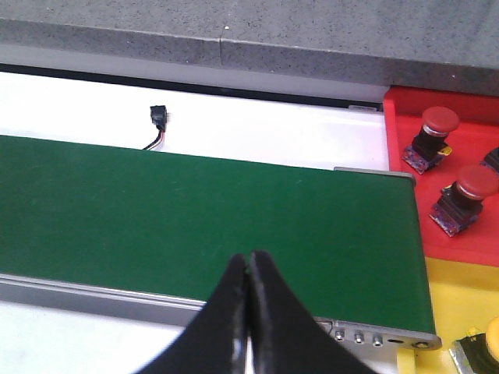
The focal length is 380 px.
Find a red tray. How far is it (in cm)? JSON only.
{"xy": [475, 245], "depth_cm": 40.1}
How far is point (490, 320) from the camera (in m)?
0.356
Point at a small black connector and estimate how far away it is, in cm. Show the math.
Pixel: (158, 112)
Edges: (159, 106), (159, 130)
Apparent size = 130 − 106 = 24 px
Actual size ≈ 3.4 cm
Distance = focal length × actual size / apparent size = 380 × 3.4 / 24 = 53.8 cm
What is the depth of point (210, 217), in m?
0.349
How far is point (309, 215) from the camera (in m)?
0.351
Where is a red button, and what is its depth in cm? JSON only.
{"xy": [439, 118], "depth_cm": 41.2}
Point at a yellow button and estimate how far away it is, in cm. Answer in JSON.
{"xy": [493, 330], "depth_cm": 27.8}
